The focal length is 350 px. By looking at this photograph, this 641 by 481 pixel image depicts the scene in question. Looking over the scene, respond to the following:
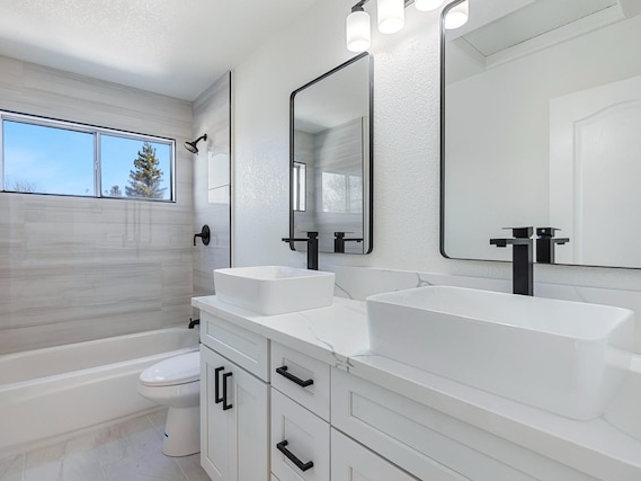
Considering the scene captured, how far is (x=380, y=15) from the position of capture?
1.29m

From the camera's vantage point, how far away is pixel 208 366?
5.15ft

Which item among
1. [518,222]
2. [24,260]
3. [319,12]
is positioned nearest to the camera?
[518,222]

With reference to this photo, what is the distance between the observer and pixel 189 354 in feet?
7.37

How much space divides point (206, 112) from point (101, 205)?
1.15m

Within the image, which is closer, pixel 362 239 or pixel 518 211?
pixel 518 211

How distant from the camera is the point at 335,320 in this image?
121 centimetres

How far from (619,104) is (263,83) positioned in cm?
188

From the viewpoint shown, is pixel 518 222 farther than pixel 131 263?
No

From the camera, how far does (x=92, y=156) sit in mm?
2804

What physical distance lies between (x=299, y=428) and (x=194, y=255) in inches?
97.4

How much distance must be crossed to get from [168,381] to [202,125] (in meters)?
2.14

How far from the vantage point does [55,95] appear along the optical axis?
2553 mm

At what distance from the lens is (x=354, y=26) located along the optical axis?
1387 millimetres

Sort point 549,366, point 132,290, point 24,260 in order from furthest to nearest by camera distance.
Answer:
point 132,290 > point 24,260 > point 549,366

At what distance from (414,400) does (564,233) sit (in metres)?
0.67

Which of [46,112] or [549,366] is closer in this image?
[549,366]

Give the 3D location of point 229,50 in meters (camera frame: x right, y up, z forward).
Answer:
(-0.61, 1.26, 2.29)

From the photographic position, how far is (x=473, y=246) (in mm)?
1168

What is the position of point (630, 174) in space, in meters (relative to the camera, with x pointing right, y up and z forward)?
(0.78, 0.17, 0.88)

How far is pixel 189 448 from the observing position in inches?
76.2

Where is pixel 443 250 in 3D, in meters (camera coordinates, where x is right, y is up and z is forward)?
(0.44, -0.04, 1.24)

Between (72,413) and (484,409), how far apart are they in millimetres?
2442
